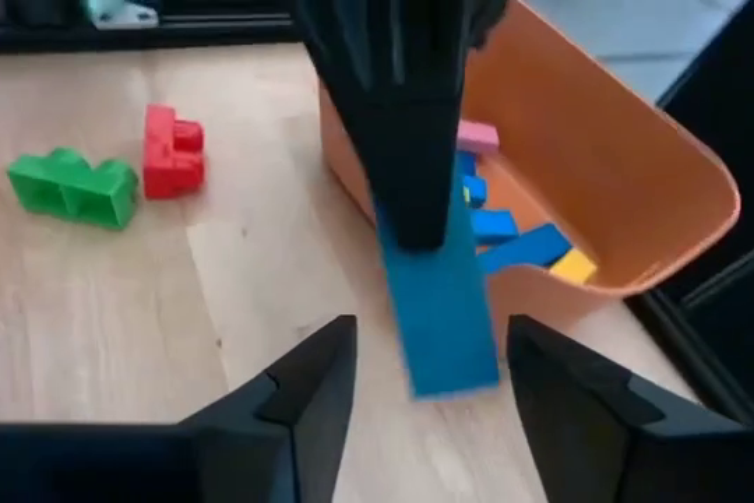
The axial distance from the jaws to the green bar block @ (69, 190) is 7.0 in.
The TCP must translate sideways to align with the green bar block @ (69, 190), by 8.2 in to the left.
